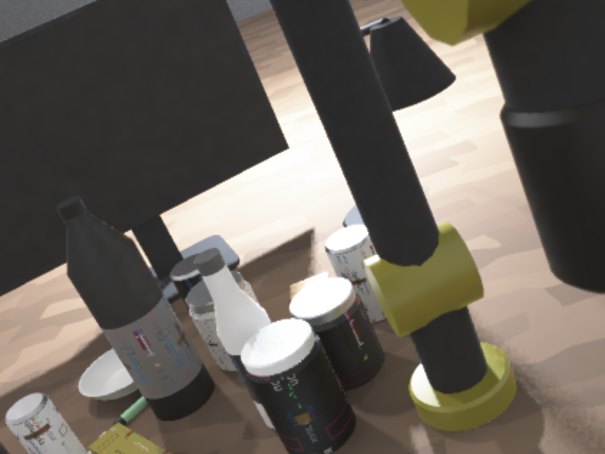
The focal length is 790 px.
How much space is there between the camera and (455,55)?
6.426ft

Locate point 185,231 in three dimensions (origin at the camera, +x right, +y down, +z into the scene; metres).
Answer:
(-0.233, 0.009, 1.616)

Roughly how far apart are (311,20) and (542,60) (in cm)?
49.1

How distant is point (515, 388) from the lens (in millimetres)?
827

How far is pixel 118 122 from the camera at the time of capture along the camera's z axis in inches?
51.90

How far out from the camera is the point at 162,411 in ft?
3.406

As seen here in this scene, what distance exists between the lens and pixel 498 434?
788 millimetres

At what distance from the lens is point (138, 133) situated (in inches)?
52.52

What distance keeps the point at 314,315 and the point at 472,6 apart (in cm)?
71.7

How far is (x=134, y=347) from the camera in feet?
3.249

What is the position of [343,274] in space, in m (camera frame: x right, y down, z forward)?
(0.053, 0.061, 1.024)

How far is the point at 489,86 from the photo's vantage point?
65.92 inches
